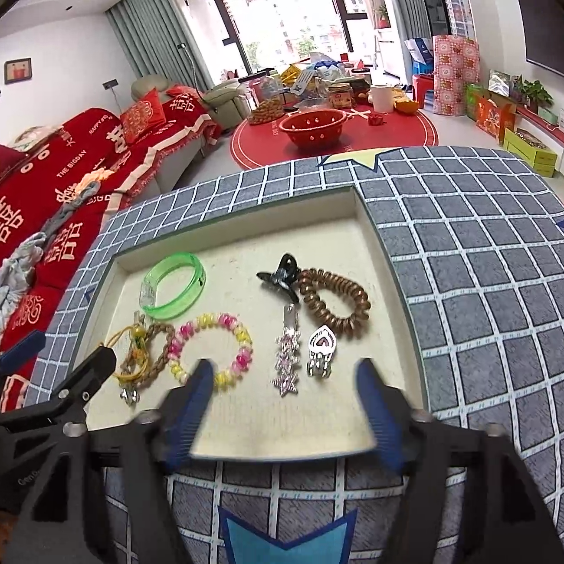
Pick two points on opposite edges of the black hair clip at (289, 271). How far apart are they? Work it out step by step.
Actual size ≈ 2.4 cm
Opposite edges: (277, 288), (296, 262)
Apparent size = √((296 - 277)² + (288 - 262)²) = 32 px
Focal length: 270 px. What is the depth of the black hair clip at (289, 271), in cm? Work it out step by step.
Distance = focal length · actual size / apparent size = 270 · 2.4 / 32 = 20.2 cm
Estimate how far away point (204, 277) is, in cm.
24.7
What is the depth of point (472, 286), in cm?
17.2
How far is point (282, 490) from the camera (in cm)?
13.1
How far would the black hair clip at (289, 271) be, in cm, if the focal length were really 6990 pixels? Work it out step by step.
Distance = focal length · actual size / apparent size = 6990 · 2.4 / 32 = 524.2 cm
